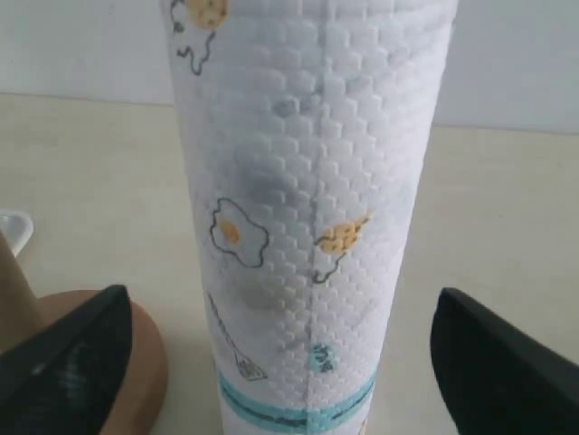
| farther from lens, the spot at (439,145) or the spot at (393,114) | the spot at (439,145) |
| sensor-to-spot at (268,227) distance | 5.1 inches |
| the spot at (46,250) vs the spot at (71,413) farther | the spot at (46,250) |
